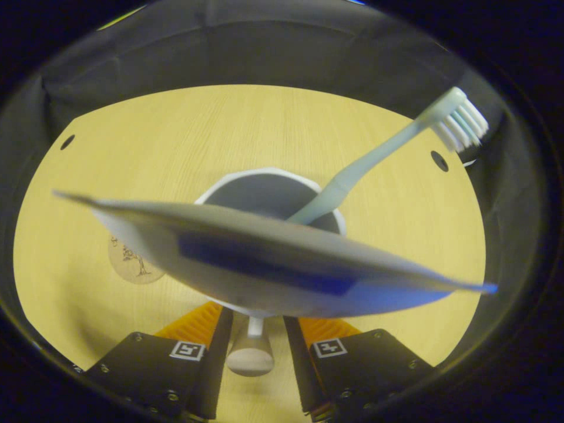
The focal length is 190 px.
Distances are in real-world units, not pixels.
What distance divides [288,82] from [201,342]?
528 mm

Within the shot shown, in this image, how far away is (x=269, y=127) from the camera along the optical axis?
9.41 inches

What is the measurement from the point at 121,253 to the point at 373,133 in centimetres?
40.3

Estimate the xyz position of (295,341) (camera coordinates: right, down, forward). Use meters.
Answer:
(0.010, 0.076, 0.077)

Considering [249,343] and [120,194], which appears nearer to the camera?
[249,343]

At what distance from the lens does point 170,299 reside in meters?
0.14

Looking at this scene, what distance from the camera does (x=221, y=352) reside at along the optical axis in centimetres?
6.3

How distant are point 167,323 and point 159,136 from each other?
0.28m

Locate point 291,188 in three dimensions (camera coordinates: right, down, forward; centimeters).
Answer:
(0.6, -1.5, 10.8)

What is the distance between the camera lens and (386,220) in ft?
0.66

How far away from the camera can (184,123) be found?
23.0cm

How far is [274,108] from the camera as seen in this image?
0.851ft

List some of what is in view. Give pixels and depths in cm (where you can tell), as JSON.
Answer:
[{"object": "white cup", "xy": [268, 176], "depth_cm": 10.3}, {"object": "pale blue toothbrush", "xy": [379, 155]}, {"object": "round cork coaster", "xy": [130, 264], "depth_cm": 14.4}, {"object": "wooden desktop", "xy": [162, 146], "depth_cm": 20.8}]

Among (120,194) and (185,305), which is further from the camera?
(120,194)

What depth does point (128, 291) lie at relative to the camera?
0.438 feet

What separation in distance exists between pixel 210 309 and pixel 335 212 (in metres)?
0.11

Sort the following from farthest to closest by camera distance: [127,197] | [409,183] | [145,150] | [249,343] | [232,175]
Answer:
[409,183], [145,150], [127,197], [232,175], [249,343]

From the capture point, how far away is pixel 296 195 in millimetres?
111
